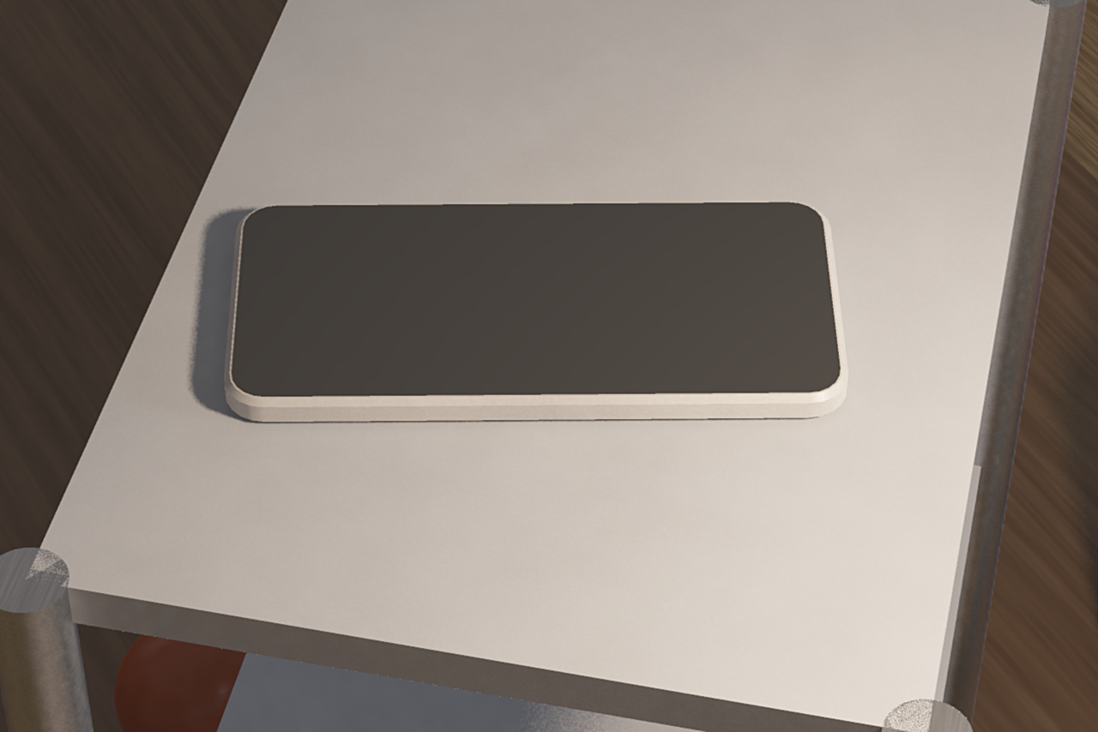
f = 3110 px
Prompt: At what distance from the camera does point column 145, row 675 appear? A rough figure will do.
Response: Estimated at 1129 mm.

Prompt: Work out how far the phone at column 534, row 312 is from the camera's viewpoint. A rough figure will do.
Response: Estimated at 769 mm.

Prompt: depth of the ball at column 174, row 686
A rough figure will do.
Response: Close to 1124 mm.

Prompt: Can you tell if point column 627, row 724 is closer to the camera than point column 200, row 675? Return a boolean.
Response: True

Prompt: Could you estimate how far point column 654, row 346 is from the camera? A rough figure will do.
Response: I'd estimate 760 mm.

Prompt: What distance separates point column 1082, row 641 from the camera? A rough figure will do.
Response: Estimated at 1209 mm.

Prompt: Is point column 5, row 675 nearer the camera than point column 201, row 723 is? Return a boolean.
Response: True

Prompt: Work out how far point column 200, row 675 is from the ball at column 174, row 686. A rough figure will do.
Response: 10 mm

